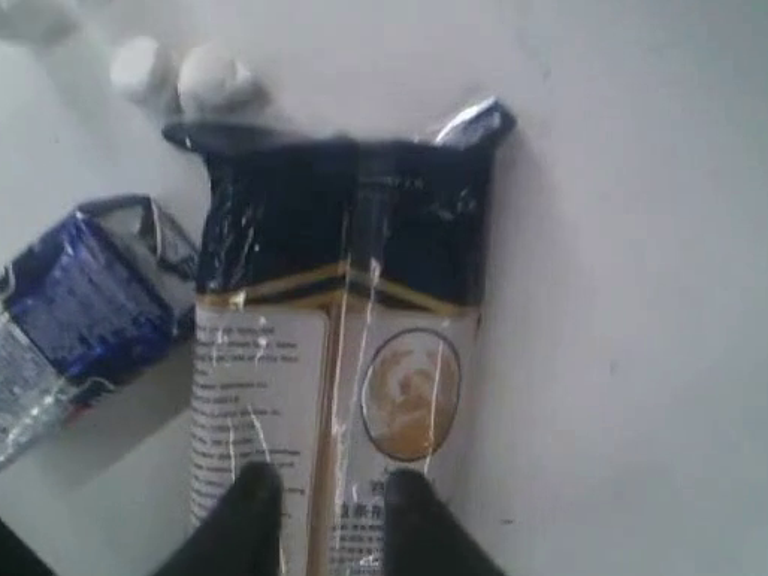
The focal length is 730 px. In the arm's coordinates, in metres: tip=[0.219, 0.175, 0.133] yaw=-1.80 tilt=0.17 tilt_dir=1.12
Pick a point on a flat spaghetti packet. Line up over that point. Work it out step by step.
Flat spaghetti packet: pixel (338, 360)
Going straight down, the gripper lands at: (382, 339)
Gap right in the picture ~ -0.012 m
Gap up in the picture ~ -0.007 m
Picture right, in the arm's axes = (cos(yaw), sin(yaw)) = (cos(-1.80), sin(-1.80)) = (-0.227, -0.974)
Picture up, in the arm's axes = (-sin(yaw), cos(yaw)) = (0.974, -0.227)
Move = gap right * picture right + gap up * picture up = -0.012 * (-0.227, -0.974) + (-0.007) * (0.974, -0.227) = (-0.004, 0.013) m
Goal = tip + move = (0.219, 0.175) + (-0.004, 0.013) = (0.215, 0.188) m
Length of the move = sqrt((-0.004)**2 + 0.013**2) = 0.014 m
Already lined up (within 0.02 m)? 0.014 < 0.02, so yes
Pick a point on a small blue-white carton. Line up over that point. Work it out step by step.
Small blue-white carton: pixel (45, 337)
Going straight down, the gripper lands at: (382, 339)
Gap right in the picture ~ -0.089 m
Gap up in the picture ~ 0.000 m
Picture right, in the arm's axes = (cos(yaw), sin(yaw)) = (cos(-1.80), sin(-1.80)) = (-0.227, -0.974)
Picture up, in the arm's axes = (-sin(yaw), cos(yaw)) = (0.974, -0.227)
Move = gap right * picture right + gap up * picture up = -0.089 * (-0.227, -0.974) + 0.000 * (0.974, -0.227) = (0.020, 0.087) m
Goal = tip + move = (0.219, 0.175) + (0.020, 0.087) = (0.239, 0.262) m
Length of the move = sqrt(0.020**2 + 0.087**2) = 0.089 m
Already lined up (within 0.02 m)? 0.089 >= 0.02, so no
